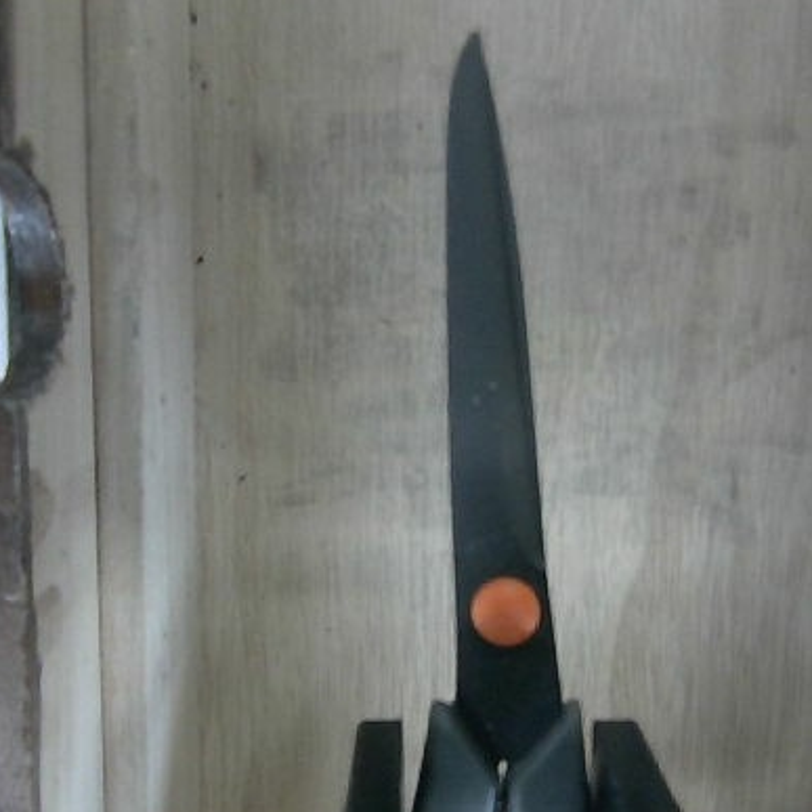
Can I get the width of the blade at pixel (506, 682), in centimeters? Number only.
1.1

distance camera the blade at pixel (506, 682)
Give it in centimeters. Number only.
13.7

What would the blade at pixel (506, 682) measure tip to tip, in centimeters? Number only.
10.6

